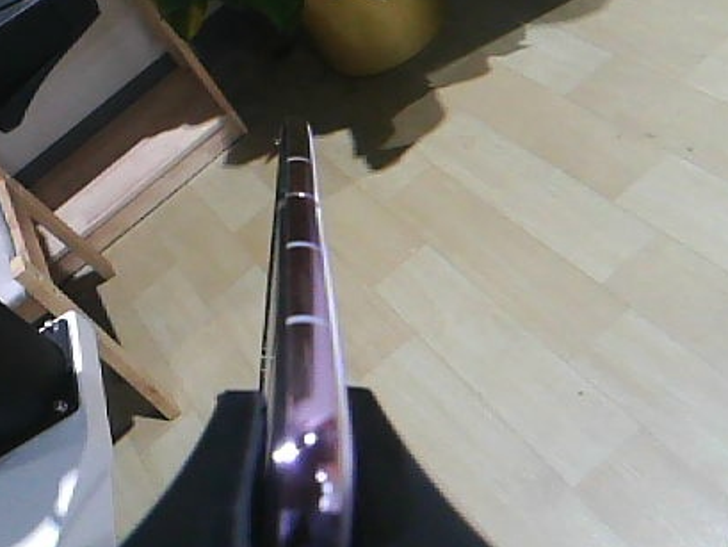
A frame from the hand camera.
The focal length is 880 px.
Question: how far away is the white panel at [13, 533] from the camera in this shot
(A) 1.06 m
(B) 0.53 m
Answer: B

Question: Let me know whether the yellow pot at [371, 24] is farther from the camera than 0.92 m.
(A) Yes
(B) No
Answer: A

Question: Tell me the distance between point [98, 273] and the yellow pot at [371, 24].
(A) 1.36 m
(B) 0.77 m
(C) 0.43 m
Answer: B

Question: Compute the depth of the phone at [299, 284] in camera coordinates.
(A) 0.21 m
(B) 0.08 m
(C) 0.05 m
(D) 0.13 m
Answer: D

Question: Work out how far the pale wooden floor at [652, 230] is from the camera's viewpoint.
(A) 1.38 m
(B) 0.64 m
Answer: A

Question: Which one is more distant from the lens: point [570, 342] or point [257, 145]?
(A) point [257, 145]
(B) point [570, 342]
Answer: A

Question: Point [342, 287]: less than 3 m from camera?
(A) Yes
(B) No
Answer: A

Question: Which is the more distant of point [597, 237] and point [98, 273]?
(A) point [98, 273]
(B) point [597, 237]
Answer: A

